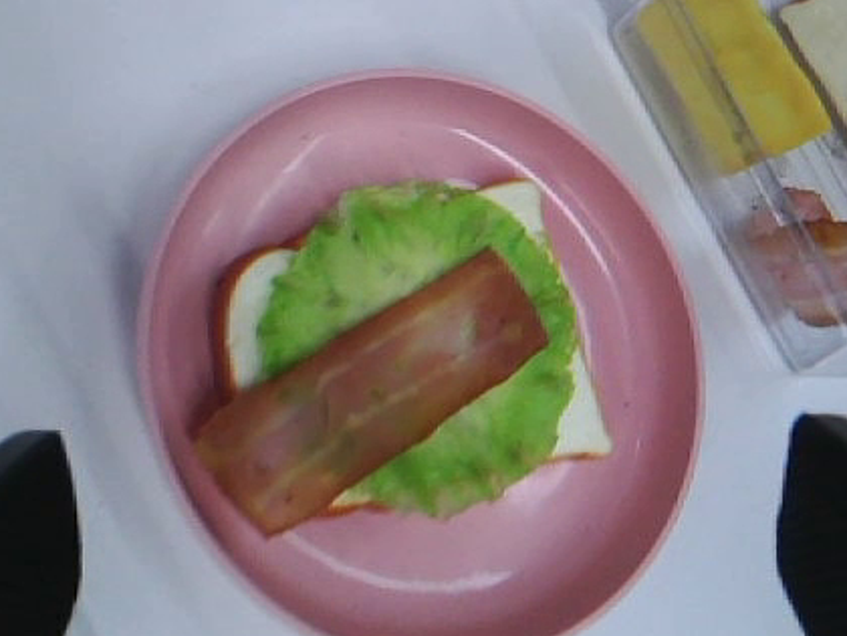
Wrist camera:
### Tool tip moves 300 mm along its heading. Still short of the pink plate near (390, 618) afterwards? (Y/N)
N.

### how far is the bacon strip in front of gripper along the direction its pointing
188 mm.

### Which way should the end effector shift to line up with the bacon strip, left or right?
Left.

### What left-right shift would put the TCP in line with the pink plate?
9 mm left.

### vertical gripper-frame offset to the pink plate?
169 mm down.

